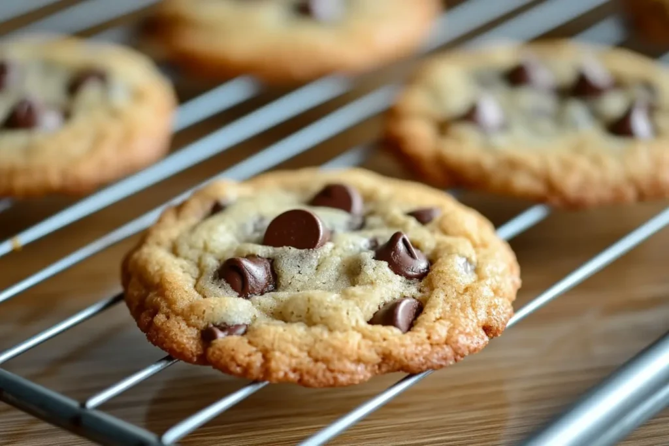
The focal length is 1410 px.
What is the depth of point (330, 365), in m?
0.244
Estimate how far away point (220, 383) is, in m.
0.272
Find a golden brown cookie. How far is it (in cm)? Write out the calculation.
Position in the image: (321, 278)
Opposite edges: (122, 278), (519, 278)
Size in pixels = 519 - 122 = 397 px
Real size: about 7.4 cm
Depth = focal length * real size / size in pixels = 1410 * 7.4 / 397 = 26.3 cm
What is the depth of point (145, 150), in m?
0.324
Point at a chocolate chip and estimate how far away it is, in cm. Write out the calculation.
Position in the image: (296, 230)
Opposite edges: (265, 231), (328, 230)
Size in pixels = sqrt((328 - 265)^2 + (231 - 230)^2) = 63 px
Real size: about 1.2 cm
Depth = focal length * real size / size in pixels = 1410 * 1.2 / 63 = 26.9 cm
